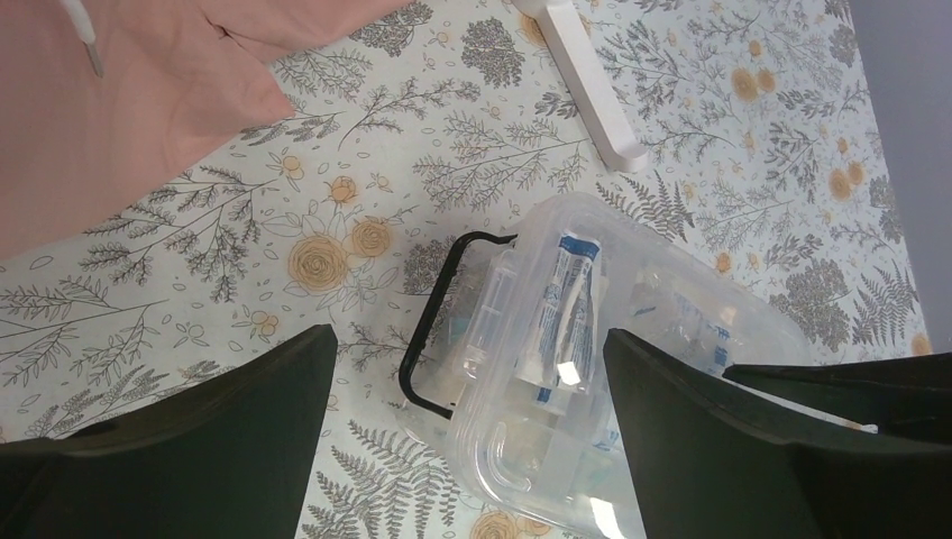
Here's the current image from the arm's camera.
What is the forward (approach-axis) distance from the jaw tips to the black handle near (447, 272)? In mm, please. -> Along the tool axis, the black handle near (447, 272) sits beyond the tool tip by 106 mm.
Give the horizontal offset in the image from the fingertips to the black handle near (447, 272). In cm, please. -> The sideways correction needed to align the end effector with the black handle near (447, 272) is 1.7 cm to the left.
